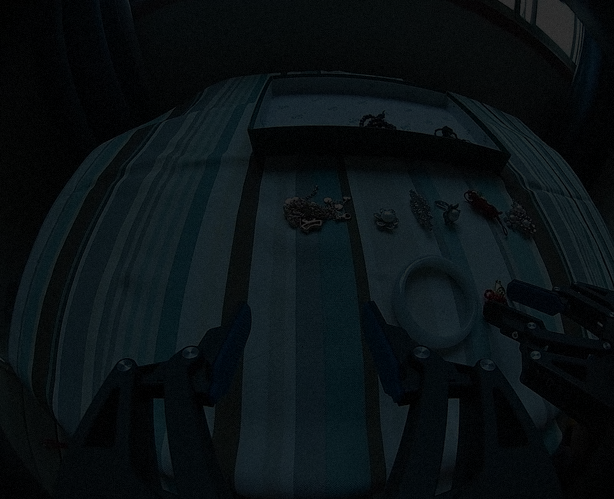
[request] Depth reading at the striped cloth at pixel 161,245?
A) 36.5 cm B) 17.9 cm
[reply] B)
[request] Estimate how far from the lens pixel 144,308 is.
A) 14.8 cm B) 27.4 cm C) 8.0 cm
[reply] A)
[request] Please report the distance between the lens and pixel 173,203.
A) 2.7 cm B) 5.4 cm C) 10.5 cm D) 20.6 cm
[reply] D)
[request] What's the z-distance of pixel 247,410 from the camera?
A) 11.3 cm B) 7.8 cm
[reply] A)
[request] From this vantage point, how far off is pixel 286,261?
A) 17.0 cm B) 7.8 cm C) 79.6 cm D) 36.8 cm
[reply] A)
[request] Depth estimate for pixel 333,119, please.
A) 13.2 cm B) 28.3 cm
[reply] B)
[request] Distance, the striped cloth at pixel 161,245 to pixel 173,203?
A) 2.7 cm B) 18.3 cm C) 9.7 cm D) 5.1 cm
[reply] D)
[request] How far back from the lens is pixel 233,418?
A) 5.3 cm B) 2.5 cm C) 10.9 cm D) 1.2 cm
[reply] C)
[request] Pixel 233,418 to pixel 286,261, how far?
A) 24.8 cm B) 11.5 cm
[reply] B)
